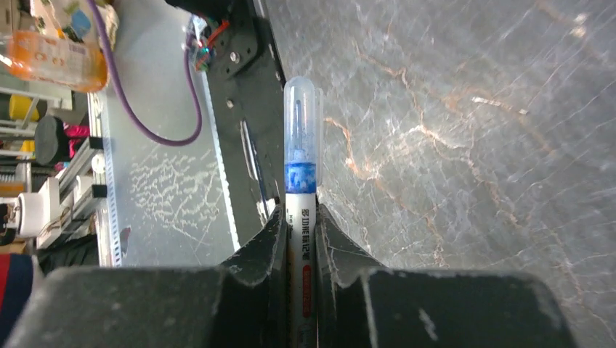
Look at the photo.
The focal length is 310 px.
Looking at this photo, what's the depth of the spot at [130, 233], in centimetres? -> 55.1 centimetres
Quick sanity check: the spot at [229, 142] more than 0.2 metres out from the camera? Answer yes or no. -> Yes
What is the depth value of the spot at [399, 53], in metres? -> 0.245 metres
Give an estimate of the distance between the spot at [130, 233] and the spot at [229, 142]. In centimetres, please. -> 31.4 centimetres
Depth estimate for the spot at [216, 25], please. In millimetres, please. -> 376 millimetres
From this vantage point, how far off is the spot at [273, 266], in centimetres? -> 7.6 centimetres
